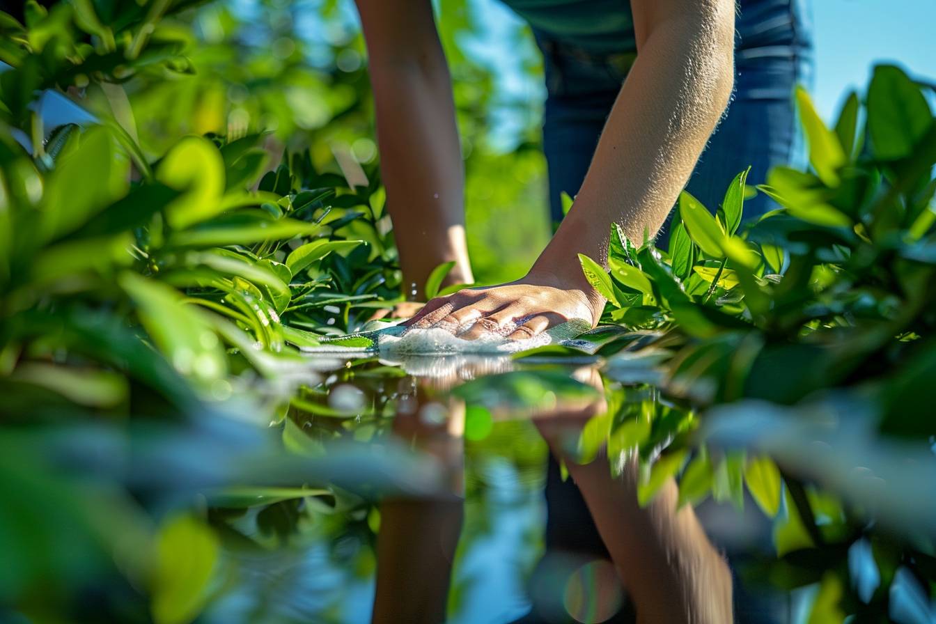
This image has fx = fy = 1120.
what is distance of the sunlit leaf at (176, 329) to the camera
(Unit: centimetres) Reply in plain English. The range from the camera to the sunlit leaf at (176, 329) is 61.7 centimetres.
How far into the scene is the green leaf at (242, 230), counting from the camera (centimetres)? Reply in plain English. Seen from the camera, the green leaf at (242, 230) lies at a depth of 69.1 centimetres.
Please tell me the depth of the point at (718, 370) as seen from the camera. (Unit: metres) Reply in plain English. The point at (718, 370) appears at a camera distance of 0.701 metres.
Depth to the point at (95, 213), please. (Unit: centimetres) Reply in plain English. Seen from the camera, the point at (95, 213) lies at a depth of 63.0 centimetres.
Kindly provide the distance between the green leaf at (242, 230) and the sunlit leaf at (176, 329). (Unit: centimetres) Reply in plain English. The distance from the green leaf at (242, 230) to the sunlit leaf at (176, 329) is 9.8 centimetres.
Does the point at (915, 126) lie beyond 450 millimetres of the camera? Yes
